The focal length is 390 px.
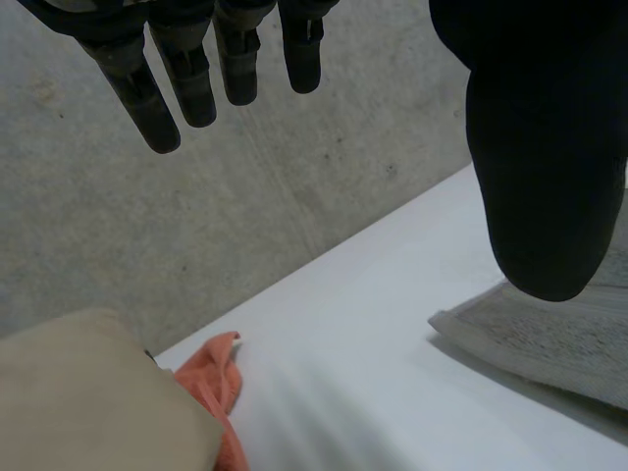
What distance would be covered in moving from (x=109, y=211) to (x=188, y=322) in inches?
8.27

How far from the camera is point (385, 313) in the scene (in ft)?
1.308

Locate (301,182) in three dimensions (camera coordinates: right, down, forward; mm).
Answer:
(-23, -100, 679)

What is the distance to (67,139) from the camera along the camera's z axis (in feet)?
1.777

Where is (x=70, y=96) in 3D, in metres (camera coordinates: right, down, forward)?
(-0.346, -0.201, 0.539)

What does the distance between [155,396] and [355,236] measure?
515mm

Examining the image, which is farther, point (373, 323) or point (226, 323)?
point (226, 323)

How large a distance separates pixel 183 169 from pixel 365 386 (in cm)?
44.7

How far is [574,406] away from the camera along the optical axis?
0.700 feet

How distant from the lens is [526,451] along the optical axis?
20.2 centimetres

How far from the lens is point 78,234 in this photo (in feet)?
1.822

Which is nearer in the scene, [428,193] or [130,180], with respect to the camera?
[130,180]

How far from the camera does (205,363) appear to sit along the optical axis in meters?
0.450

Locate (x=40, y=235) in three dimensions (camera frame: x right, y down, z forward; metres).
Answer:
(-0.386, -0.004, 0.538)

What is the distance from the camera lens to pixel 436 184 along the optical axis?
788 millimetres

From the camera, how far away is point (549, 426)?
0.686ft

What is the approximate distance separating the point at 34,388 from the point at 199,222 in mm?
412

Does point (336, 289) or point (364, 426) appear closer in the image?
point (364, 426)

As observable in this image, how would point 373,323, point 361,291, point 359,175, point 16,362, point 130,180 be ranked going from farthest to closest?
1. point 359,175
2. point 130,180
3. point 361,291
4. point 373,323
5. point 16,362

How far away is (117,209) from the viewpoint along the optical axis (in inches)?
22.52

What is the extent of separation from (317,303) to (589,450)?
0.337 m

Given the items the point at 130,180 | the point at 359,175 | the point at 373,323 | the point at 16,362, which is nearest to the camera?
the point at 16,362

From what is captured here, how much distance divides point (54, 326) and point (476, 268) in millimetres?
379
